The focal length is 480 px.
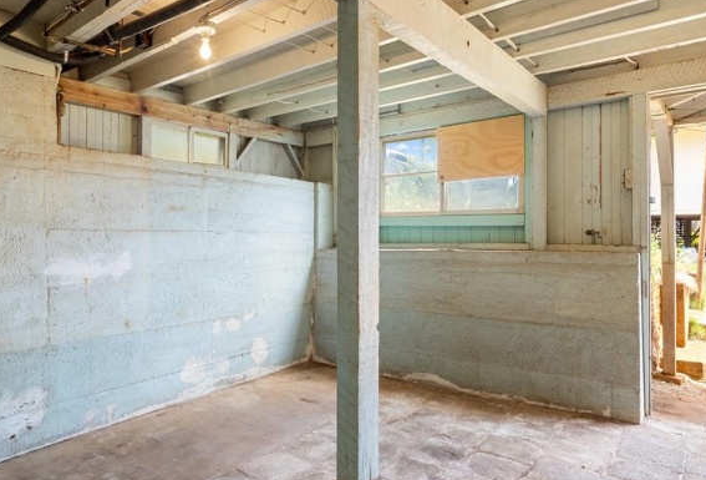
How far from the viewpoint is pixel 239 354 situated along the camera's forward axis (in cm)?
440

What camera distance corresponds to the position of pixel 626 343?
3.74 meters

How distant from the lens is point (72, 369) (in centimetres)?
312

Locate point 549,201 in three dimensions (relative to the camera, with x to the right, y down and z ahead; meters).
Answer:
(1.66, -0.33, 4.28)

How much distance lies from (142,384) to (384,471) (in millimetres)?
1957

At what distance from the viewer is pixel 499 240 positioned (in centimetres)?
450

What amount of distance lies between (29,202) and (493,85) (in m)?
3.13

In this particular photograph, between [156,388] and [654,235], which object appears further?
[654,235]

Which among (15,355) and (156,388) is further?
(156,388)

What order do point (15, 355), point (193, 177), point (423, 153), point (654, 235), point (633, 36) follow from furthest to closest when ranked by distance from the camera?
point (654, 235)
point (423, 153)
point (193, 177)
point (633, 36)
point (15, 355)

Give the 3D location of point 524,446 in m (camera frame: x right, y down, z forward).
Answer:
(1.08, 1.32, 3.19)

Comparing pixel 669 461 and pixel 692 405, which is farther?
pixel 692 405

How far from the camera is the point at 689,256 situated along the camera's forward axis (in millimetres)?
10224

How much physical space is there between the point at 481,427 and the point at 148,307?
2.62 m

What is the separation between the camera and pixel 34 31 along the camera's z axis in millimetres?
2908

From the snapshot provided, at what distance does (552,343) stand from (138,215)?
3398 millimetres

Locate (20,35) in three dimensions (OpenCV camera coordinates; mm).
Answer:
(-2136, -1311, 2855)

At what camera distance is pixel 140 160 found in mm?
3535

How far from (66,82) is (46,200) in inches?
38.7

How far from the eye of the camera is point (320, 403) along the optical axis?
393cm

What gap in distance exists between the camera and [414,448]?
10.2 ft

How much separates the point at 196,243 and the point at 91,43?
171 cm

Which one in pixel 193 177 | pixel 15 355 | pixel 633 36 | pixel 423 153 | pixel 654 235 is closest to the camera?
pixel 15 355
